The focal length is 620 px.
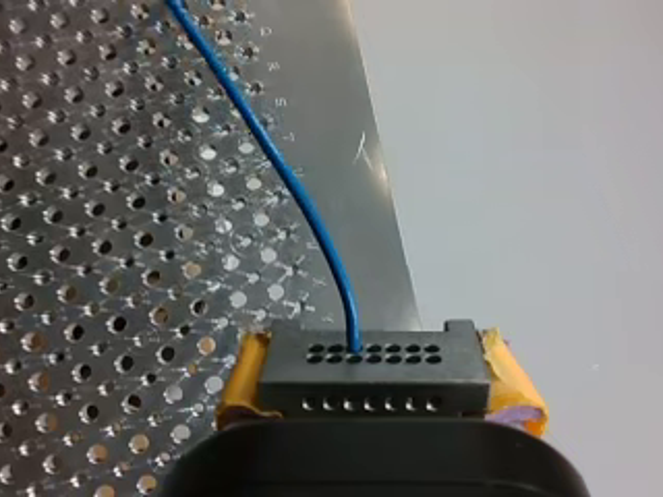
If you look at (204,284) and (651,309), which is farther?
(651,309)

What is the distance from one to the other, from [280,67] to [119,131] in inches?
3.59

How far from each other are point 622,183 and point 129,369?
0.306 metres

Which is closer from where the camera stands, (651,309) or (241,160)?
(241,160)

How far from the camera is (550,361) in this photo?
36.5cm

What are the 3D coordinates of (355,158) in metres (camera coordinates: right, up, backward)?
(0.013, 0.049, -0.341)

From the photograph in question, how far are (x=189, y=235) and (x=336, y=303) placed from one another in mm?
84

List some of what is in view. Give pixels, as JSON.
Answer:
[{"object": "connector", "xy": [376, 371]}]

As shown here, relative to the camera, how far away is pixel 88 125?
12.85 inches

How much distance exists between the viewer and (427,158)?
36.5 cm

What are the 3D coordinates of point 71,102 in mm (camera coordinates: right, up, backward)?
(-132, 74, -327)

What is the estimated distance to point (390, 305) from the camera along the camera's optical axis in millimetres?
332

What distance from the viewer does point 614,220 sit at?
0.379 metres

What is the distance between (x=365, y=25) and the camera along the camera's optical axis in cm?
36.9

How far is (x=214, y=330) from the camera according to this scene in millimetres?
320

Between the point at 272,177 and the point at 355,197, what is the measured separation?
46 millimetres

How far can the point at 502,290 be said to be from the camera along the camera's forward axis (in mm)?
365

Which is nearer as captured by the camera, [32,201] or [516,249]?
[32,201]
